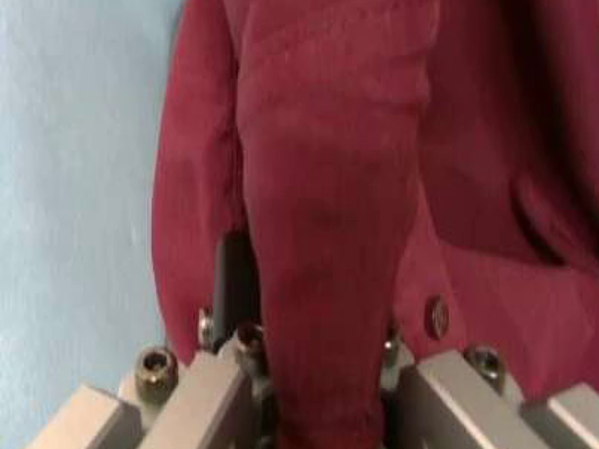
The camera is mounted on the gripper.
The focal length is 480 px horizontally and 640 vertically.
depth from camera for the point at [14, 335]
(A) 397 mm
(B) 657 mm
A

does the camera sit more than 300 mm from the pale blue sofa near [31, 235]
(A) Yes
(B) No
A

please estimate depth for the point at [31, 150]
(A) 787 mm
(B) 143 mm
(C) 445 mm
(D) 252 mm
C

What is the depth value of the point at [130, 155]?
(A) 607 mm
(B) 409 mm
A

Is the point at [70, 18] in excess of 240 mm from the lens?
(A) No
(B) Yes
B

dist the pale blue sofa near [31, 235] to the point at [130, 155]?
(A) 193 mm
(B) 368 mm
A

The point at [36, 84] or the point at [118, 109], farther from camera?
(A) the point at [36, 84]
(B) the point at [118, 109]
B

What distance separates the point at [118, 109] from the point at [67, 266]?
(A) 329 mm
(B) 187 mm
B

